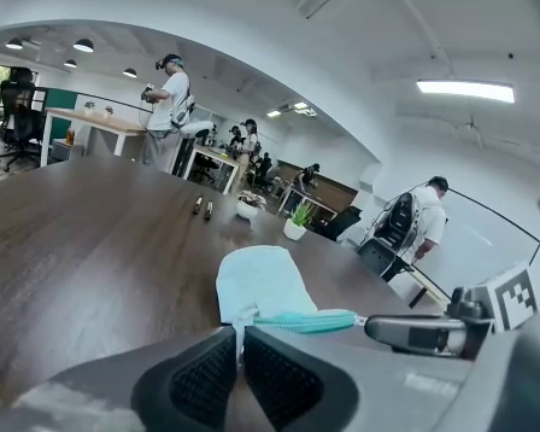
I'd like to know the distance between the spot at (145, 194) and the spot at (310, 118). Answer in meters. Around 5.67 metres, point to point.
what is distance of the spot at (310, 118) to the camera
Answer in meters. Approximately 5.08 metres.
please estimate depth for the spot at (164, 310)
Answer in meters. 0.15 metres from the camera.
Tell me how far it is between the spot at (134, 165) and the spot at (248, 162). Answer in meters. Best guess: 2.76 metres.
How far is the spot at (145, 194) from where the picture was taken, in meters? The camera is 0.35 metres from the spot at (145, 194).
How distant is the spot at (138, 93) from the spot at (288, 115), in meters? Somewhere around 4.07 metres.
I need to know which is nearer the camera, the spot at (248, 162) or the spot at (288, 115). The spot at (248, 162) is nearer.
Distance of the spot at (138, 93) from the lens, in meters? 3.25 metres or so.
